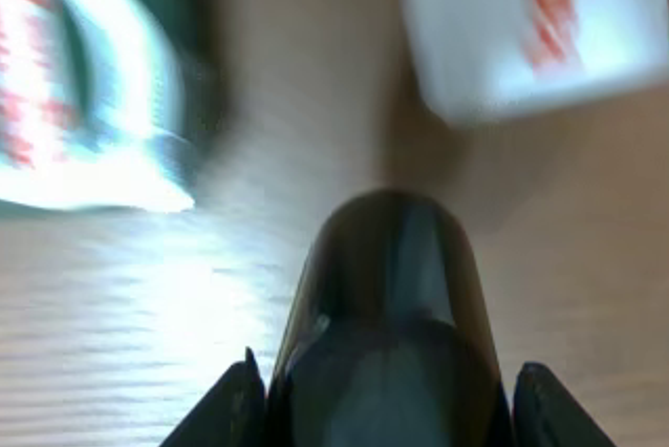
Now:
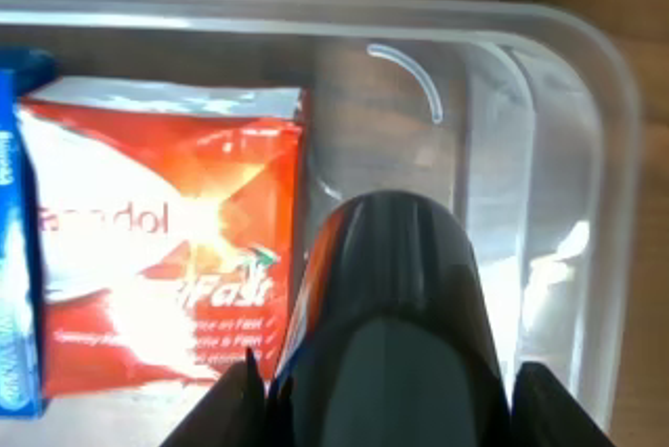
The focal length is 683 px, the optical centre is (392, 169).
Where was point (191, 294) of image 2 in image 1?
out of view
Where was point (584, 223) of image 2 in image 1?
out of view
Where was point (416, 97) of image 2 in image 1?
out of view
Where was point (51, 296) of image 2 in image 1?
out of view
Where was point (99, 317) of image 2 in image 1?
out of view
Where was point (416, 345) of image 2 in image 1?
on the gripper
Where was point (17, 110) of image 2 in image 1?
out of view
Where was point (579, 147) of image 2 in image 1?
out of view
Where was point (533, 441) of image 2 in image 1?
on the gripper
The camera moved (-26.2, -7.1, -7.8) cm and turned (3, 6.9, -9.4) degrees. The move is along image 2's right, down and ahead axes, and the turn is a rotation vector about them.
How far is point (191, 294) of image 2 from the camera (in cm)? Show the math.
Same point in image 1: out of view, so can't triangulate
Depth by eye ≈ 17.5 cm
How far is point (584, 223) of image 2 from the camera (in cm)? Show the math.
Same point in image 1: out of view, so can't triangulate
Depth by eye ≈ 21.9 cm
